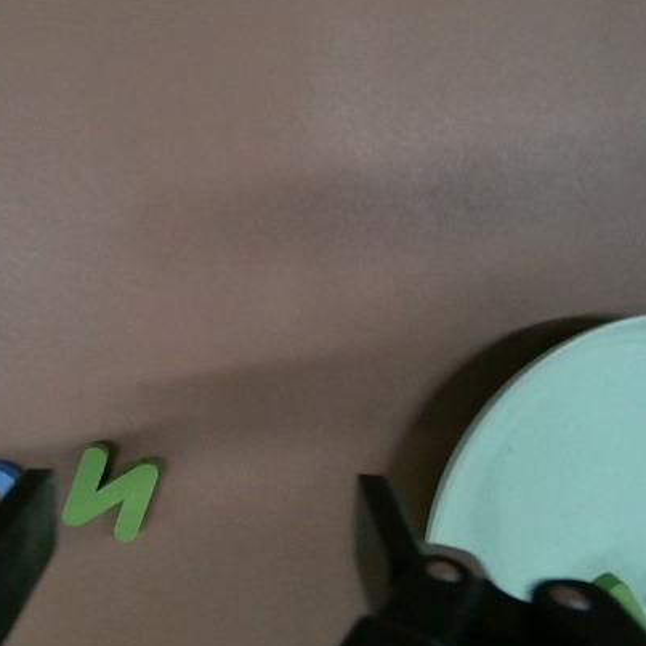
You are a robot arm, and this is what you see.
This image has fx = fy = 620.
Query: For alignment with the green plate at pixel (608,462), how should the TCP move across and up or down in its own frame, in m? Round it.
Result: In gripper coordinates, pointing the fingers straight at the green plate at pixel (608,462) calls for a shift of 0.17 m to the right and 0.03 m down.
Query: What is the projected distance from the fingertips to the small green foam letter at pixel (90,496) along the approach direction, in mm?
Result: About 69 mm along the axis.
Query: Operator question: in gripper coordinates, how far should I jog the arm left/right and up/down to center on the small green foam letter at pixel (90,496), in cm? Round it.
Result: Move the gripper 5 cm to the left and 3 cm down.
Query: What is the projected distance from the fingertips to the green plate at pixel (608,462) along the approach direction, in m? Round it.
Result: Roughly 0.10 m ahead of the tips.
